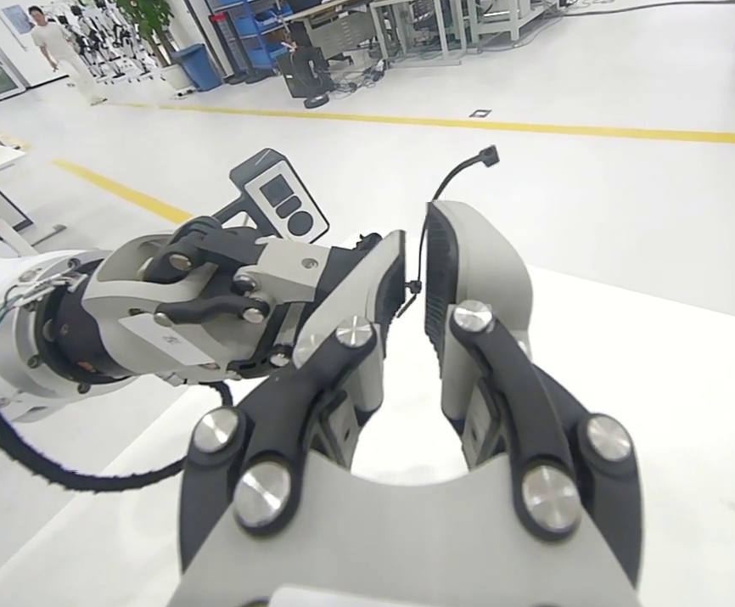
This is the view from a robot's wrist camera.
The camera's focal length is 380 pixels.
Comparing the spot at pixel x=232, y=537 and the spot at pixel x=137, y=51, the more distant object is the spot at pixel x=137, y=51.
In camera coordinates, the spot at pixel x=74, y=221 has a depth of 2.78 m.
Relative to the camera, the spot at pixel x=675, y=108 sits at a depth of 1.66 m.
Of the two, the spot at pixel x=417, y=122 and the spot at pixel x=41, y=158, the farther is the spot at pixel x=41, y=158.
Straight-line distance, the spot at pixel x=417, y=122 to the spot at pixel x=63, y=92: 6.05 m.
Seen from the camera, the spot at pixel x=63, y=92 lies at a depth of 5.60 m.
